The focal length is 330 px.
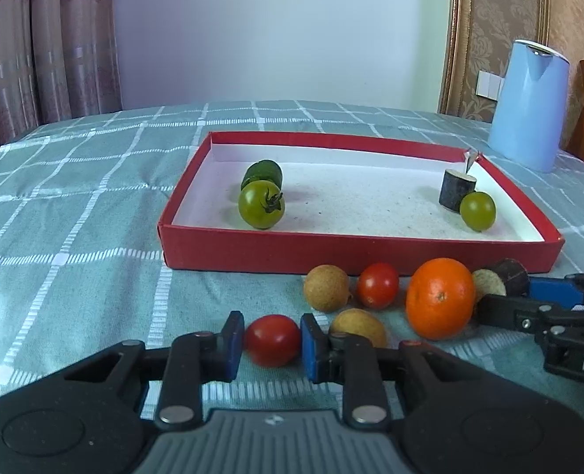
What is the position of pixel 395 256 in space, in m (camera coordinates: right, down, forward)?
(0.064, 0.012, 0.197)

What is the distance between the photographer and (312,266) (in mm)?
201

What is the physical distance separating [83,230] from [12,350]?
124 millimetres

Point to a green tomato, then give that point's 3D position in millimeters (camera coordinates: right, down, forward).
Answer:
(261, 204), at (-21, -22, 226)

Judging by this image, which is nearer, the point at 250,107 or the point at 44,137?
the point at 44,137

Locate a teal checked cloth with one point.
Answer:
(63,226)

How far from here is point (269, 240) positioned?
0.615ft

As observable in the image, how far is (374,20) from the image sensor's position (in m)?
0.920

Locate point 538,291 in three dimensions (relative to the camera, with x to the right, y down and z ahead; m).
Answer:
(0.159, 0.034, 0.165)

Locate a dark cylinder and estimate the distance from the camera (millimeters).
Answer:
(457,189), 282 millimeters

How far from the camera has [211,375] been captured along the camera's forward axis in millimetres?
99

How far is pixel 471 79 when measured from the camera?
2.926 feet

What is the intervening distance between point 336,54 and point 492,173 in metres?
0.883

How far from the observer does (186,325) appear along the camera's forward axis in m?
0.167

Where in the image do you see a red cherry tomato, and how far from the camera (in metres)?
(273,341), 0.134 metres

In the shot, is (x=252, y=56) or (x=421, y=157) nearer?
(x=421, y=157)

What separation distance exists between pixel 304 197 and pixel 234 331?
7.33 inches

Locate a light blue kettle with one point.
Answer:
(527, 103)

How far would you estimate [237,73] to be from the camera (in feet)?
3.504

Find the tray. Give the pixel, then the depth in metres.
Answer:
(327, 253), 0.194 metres

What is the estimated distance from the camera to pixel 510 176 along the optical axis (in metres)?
0.409

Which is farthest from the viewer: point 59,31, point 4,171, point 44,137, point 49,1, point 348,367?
point 59,31

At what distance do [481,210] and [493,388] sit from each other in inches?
9.21
